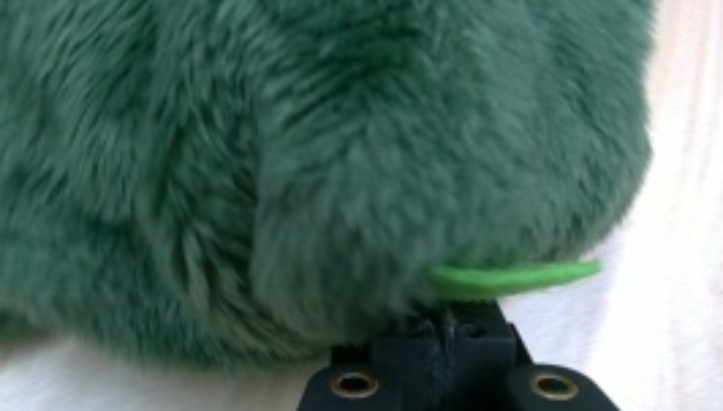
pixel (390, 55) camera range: 92 millimeters.
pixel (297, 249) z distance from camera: 86 millimeters.
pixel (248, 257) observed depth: 94 millimeters.
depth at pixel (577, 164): 87 millimeters.
